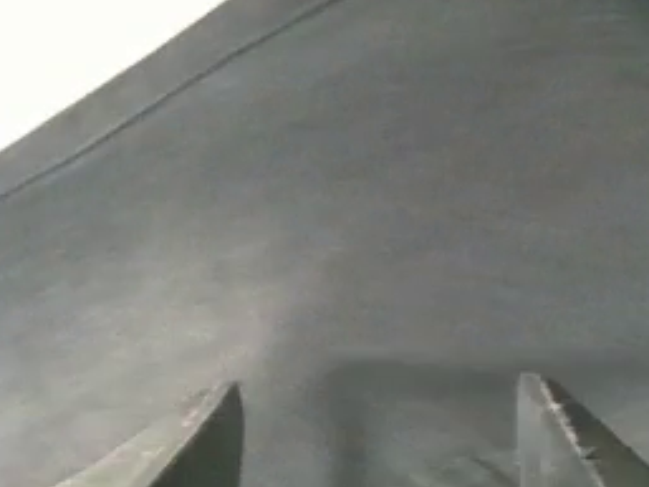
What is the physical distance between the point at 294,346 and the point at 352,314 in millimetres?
21

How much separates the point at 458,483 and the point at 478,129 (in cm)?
10.0

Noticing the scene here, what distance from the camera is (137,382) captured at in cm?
31.9

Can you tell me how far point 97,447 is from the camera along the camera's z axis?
1.055 feet

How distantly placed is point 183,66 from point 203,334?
89 millimetres

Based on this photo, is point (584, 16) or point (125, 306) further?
point (125, 306)

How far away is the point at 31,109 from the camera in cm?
36.0

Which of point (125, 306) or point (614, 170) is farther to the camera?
point (125, 306)

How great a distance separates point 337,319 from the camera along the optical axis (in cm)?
29.4

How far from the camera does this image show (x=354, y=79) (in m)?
0.31

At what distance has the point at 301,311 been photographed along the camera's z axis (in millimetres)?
299

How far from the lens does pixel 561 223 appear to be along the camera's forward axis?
0.27 metres

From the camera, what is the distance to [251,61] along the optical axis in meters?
0.32

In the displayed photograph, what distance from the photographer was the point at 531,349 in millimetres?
266

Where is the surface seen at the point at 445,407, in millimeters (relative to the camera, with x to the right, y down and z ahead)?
(34, 45, 274)

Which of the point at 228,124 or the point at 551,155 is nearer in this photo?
the point at 551,155

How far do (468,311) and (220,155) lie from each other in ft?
0.32

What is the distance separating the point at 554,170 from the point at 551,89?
0.02m

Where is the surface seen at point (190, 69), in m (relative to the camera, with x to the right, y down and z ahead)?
(-0.043, -0.057, 0.334)

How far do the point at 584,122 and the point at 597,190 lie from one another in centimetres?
2.0

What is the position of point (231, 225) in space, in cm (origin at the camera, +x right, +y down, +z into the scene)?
(-2.9, -0.5, 31.5)
